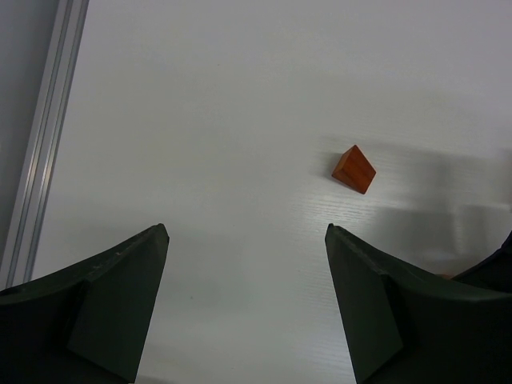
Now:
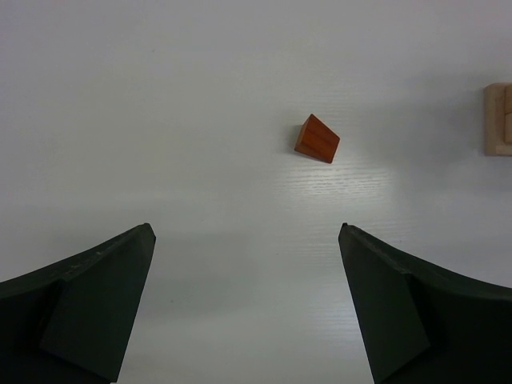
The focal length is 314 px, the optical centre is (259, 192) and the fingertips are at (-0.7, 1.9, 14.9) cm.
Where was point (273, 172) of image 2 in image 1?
[308, 193]
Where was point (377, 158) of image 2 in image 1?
[408, 197]
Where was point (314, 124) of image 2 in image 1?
[356, 154]
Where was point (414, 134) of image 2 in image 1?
[448, 181]
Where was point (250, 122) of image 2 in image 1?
[295, 143]
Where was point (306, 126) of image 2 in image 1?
[348, 154]
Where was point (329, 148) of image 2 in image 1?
[365, 179]
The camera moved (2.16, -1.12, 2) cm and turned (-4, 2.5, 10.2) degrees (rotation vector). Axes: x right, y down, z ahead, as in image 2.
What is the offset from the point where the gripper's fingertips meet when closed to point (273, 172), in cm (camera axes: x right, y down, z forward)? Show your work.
In image 1: (308, 193)
Lens distortion: small
With the camera's turn undone = (308, 193) rotated by (4, -2.5, -10.2) degrees = (292, 164)
Parallax in x = 292 - 273 = 19 px
Pixels from centre = 292 - 259 = 33 px
Depth = (focal length * move right - pixels from centre * move ahead) / parallax = (314 * 2.16 - 33 * 2) / 19 = (678.24 - 66) / 19 = 612.24 / 19 = 32.2 cm
Right of the camera = (x - centre x) * depth / focal length = (273 - 259) * 32.2 / 314 = 1.4 cm
Down from the camera = (y - centre y) * depth / focal length = (172 - 192) * 32.2 / 314 = -2.1 cm
From the fingertips = (right, down, depth) - fingertips = (1.4, -2.1, 32.2) - (-0.7, 1.9, 14.9) = (2.1, -4.0, 17.3) cm
Between the fingers? no
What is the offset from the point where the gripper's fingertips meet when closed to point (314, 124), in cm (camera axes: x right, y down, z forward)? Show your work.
In image 1: (356, 154)
Lens distortion: small
With the camera's turn undone = (356, 154) rotated by (4, -2.5, -10.2) degrees = (332, 117)
Parallax in x = 332 - 314 = 18 px
Pixels from centre = 332 - 259 = 73 px
Depth = (focal length * move right - pixels from centre * move ahead) / parallax = (314 * 2.16 - 73 * 2) / 18 = (678.24 - 146) / 18 = 532.24 / 18 = 29.6 cm
Right of the camera = (x - centre x) * depth / focal length = (314 - 259) * 29.6 / 314 = 5.2 cm
Down from the camera = (y - centre y) * depth / focal length = (124 - 192) * 29.6 / 314 = -6.4 cm
From the fingertips = (right, down, depth) - fingertips = (5.2, -6.4, 29.6) - (-0.7, 1.9, 14.9) = (5.9, -8.3, 14.7) cm
Between the fingers? no
